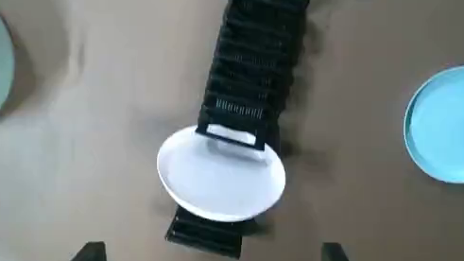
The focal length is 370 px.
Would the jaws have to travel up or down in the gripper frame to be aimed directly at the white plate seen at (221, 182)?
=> down
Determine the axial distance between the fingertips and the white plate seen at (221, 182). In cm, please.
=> 36.7
